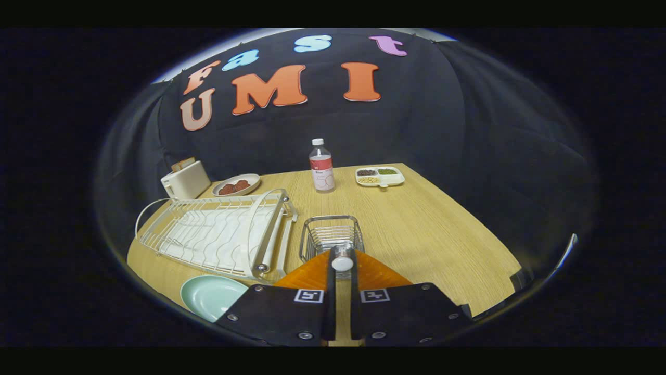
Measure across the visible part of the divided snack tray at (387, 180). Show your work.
Actual size ≈ 16.4 cm
Opposite edges: (355, 176), (404, 176)
Size in pixels = 404 − 355 = 49 px
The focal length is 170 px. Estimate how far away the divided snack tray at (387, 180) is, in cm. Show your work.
Distance from the camera = focal length × actual size / size in pixels = 170 × 16.4 / 49 = 56.9 cm
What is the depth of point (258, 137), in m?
0.645
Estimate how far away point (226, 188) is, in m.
0.559
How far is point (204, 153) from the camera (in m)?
0.663
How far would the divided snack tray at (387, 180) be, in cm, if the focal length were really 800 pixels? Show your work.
Distance from the camera = focal length × actual size / size in pixels = 800 × 16.4 / 49 = 267.8 cm
